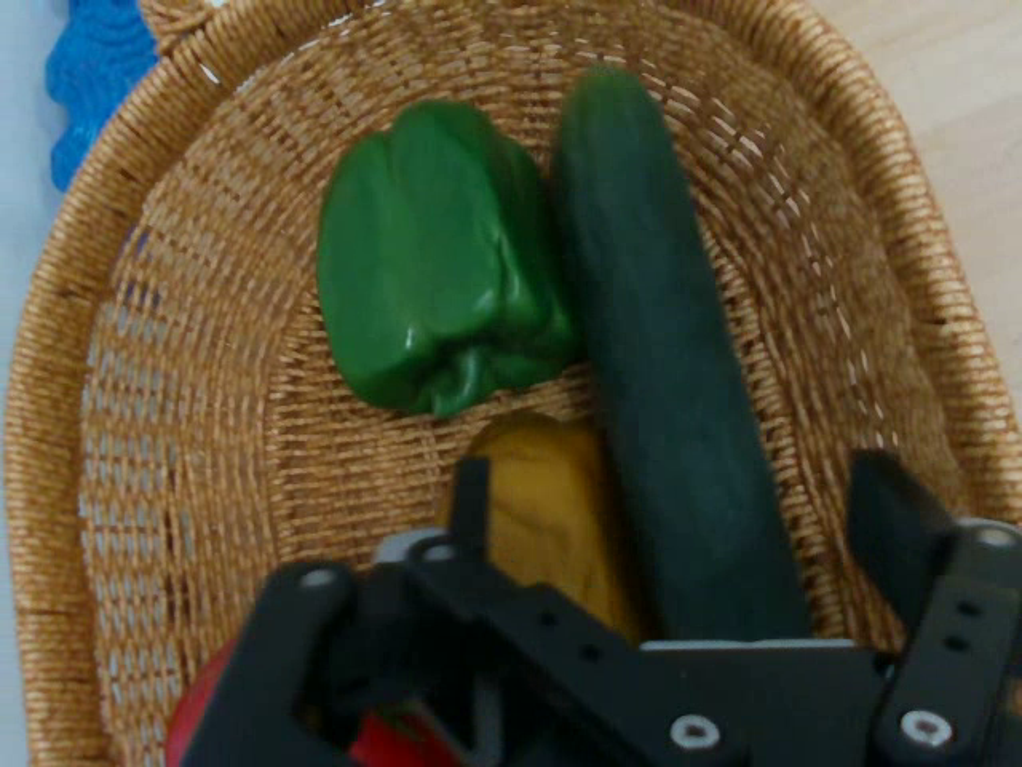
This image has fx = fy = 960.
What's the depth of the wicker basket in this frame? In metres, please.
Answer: 0.322m
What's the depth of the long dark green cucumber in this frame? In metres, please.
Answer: 0.231m
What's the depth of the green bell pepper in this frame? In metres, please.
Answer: 0.268m
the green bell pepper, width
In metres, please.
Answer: 0.073m
